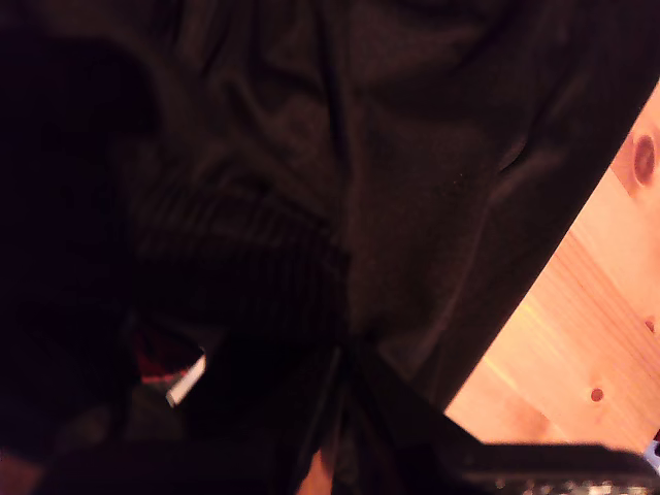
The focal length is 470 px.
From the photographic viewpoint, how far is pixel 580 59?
288 mm

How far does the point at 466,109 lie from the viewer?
0.880 feet

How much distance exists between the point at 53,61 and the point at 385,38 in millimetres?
151

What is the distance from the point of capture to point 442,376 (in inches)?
11.00

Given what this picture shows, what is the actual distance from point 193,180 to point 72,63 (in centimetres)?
6.5

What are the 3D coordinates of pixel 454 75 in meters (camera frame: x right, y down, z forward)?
(0.066, -0.097, 0.265)

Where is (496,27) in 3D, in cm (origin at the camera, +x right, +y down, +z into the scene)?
(9.0, -12.3, 26.4)

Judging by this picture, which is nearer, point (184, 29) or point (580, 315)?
point (184, 29)

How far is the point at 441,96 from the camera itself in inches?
10.41

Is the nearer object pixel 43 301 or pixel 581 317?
pixel 43 301

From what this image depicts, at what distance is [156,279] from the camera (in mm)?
210

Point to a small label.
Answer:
[187,381]

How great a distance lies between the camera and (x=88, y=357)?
0.201 meters

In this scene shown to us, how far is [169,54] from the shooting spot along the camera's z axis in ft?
0.658

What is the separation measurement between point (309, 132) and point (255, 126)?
2.8 cm

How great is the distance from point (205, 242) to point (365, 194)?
89 mm

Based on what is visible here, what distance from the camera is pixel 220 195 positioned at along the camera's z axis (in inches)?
8.69
